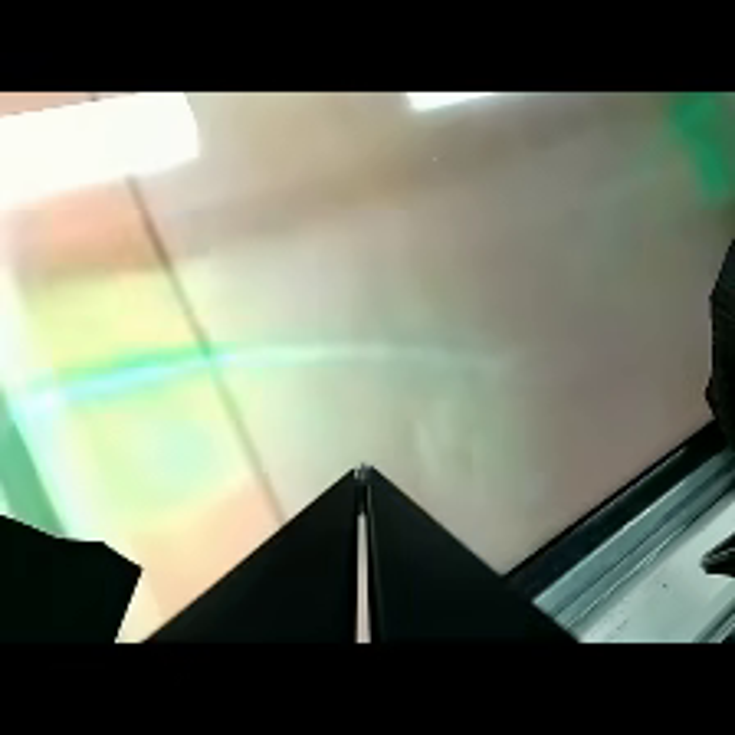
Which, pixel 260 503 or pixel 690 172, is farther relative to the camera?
pixel 690 172

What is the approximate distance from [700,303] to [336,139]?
38.5 centimetres

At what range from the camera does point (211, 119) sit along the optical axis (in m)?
0.476

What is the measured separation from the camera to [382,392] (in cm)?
52.3

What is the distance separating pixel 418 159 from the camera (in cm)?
55.6

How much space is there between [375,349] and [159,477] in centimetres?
16.7

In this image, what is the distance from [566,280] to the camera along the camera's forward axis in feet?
2.038

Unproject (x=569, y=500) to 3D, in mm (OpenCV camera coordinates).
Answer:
(173, 92, 602)

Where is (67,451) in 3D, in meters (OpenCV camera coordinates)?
(-0.145, 0.037, 0.414)

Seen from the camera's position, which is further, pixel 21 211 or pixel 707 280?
pixel 707 280

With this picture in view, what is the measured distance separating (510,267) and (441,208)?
0.239ft

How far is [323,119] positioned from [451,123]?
11.0cm

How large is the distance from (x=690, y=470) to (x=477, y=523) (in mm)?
237

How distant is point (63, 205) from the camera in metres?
0.425

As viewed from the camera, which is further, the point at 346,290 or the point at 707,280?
the point at 707,280

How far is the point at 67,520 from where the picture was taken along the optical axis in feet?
1.349

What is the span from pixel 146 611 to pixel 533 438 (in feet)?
1.011

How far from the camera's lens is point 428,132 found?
1.846 ft

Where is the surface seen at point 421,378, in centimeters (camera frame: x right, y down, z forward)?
(5.4, -0.1, 54.0)

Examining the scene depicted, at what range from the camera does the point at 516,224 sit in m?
0.599

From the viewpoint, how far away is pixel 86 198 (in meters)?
0.432
